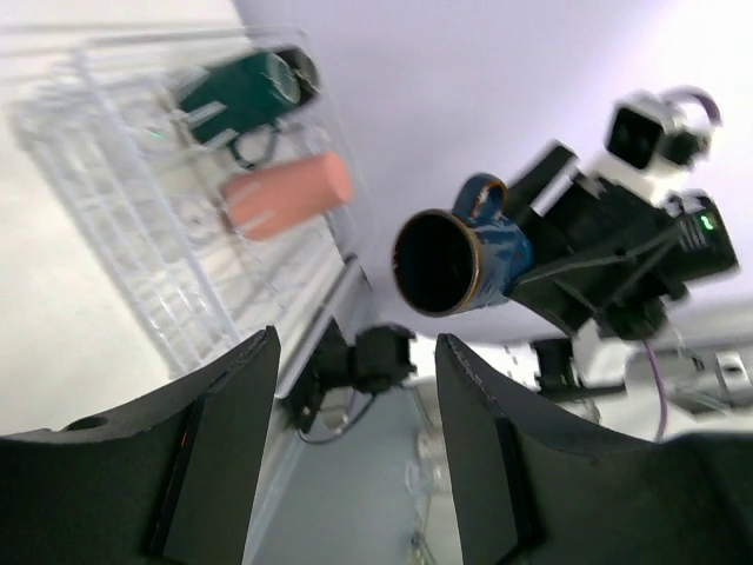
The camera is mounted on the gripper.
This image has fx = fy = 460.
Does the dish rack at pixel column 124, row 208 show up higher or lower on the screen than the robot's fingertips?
higher
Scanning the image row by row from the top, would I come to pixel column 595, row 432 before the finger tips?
no
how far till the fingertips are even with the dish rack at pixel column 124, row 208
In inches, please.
roughly 10 in
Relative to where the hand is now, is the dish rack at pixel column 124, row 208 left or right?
left
